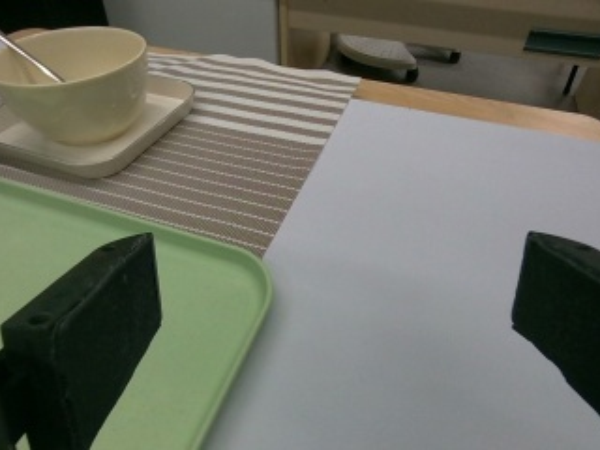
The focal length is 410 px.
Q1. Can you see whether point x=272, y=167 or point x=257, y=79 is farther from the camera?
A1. Point x=257, y=79 is further.

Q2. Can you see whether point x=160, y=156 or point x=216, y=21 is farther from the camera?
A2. Point x=216, y=21 is further.

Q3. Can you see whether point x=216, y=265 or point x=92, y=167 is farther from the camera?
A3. Point x=92, y=167 is further.

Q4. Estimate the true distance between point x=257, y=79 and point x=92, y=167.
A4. It comes to 21 cm.

